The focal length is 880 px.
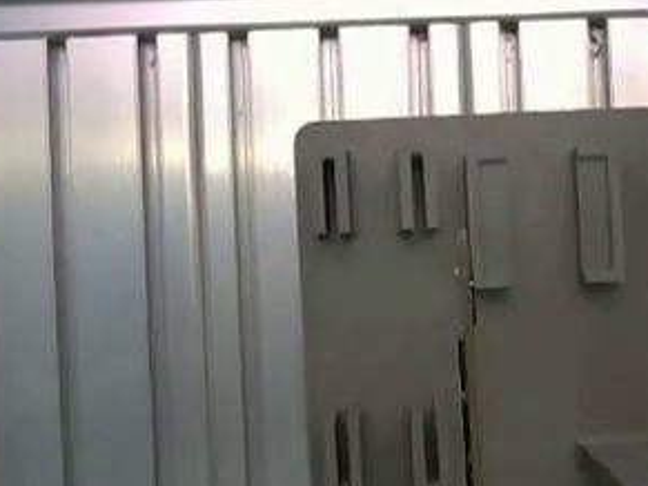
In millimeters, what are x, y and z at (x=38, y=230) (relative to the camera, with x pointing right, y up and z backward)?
(-123, 5, -402)

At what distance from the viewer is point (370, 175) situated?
0.38 metres

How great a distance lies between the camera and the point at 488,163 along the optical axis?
0.37m

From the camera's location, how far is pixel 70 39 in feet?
1.32

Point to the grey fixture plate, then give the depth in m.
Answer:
[555,382], 0.371 m

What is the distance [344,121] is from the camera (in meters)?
0.38

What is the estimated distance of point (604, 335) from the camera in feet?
1.21

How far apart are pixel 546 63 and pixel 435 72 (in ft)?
0.16

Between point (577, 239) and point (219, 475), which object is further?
point (219, 475)

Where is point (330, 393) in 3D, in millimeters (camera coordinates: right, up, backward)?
(4, -64, -380)

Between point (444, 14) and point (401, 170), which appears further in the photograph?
point (444, 14)

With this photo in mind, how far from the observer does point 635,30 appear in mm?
379

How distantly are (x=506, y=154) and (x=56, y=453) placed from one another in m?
0.23

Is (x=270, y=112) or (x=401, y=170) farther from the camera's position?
(x=270, y=112)

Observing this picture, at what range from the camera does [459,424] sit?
0.37m

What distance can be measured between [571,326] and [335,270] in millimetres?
104

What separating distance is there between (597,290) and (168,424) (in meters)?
0.20

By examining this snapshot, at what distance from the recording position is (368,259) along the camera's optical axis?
379 mm

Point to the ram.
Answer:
(470,382)
